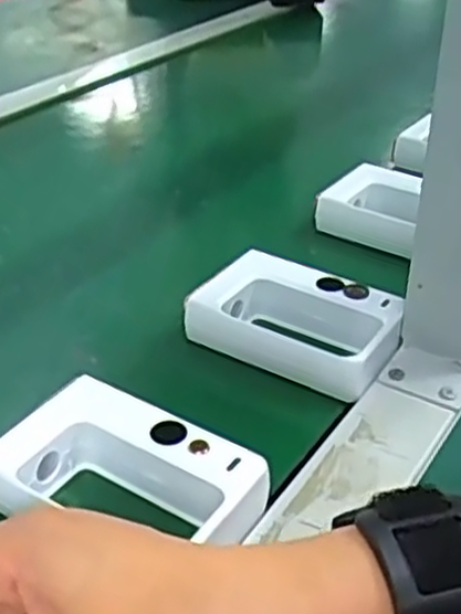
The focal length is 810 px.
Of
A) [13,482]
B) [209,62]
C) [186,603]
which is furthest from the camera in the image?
[209,62]

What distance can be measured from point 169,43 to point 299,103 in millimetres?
166

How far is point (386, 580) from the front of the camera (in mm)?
214

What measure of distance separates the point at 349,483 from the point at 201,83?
72.2cm

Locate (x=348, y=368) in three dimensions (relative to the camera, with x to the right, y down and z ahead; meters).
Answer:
(0.053, 0.027, 0.365)

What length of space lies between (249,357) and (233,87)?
24.81 inches

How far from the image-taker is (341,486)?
0.326 metres

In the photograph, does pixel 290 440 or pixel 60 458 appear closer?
pixel 60 458

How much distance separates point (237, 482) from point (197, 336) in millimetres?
117

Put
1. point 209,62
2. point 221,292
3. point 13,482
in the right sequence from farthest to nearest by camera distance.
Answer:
point 209,62 → point 221,292 → point 13,482

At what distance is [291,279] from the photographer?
413 mm

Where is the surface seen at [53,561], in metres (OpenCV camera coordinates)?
(-0.046, 0.066, 0.213)

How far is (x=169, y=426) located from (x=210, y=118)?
71.4 cm

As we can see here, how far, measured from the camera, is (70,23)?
0.955 m

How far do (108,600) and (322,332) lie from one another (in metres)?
0.231

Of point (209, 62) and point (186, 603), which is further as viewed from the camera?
point (209, 62)

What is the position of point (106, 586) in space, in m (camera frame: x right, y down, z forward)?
(-0.031, 0.070, 0.206)

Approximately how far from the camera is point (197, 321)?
39.8 centimetres

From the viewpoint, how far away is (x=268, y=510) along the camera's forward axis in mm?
316

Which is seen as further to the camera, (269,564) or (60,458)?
(60,458)

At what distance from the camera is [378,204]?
52.1 centimetres

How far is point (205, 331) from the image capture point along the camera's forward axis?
1.311 feet

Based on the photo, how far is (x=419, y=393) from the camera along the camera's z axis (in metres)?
0.374
